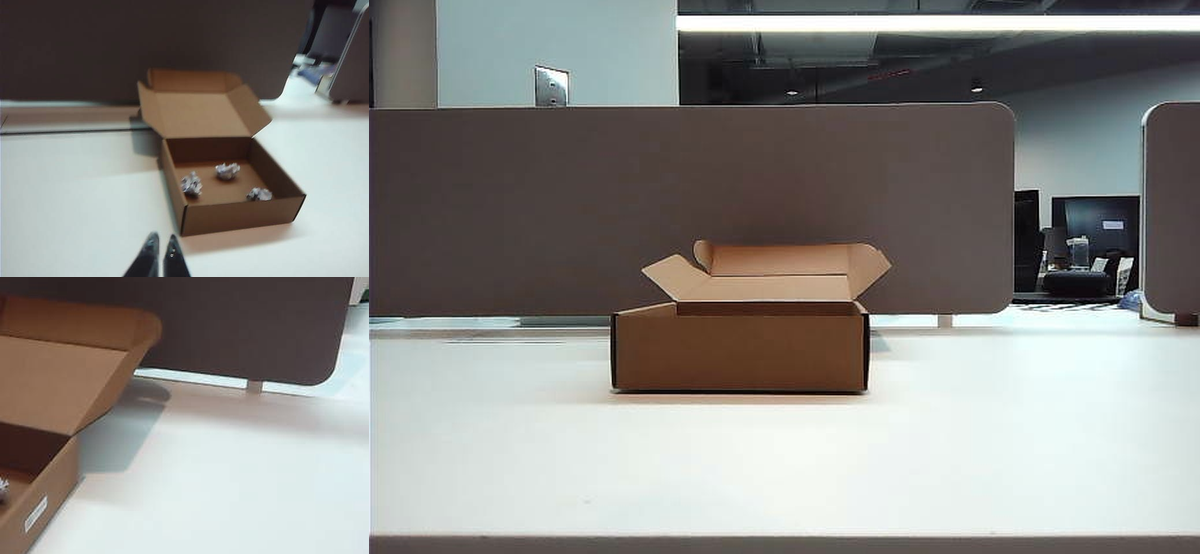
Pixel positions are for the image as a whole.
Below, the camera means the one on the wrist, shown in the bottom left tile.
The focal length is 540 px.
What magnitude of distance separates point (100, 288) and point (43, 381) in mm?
194

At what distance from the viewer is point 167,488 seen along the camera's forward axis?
58.9 centimetres

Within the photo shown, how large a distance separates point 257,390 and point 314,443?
0.483 ft

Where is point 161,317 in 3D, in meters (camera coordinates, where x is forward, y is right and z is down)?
(0.773, -0.032, -0.139)

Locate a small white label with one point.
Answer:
(34, 514)

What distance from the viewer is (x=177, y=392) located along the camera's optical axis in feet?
2.61

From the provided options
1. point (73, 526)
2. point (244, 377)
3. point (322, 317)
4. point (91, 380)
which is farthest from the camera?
point (244, 377)

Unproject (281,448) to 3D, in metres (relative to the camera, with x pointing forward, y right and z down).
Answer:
(0.676, 0.117, 0.040)

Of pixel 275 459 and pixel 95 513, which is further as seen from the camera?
pixel 275 459

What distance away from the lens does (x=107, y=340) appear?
2.339ft

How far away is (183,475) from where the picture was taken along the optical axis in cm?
61.2

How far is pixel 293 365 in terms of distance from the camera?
2.539 ft

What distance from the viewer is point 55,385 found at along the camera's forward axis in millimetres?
637

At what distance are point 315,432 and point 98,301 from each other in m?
0.35

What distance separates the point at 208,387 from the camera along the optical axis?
814 millimetres

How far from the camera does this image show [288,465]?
25.40 inches

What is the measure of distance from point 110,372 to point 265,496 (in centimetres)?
23.6
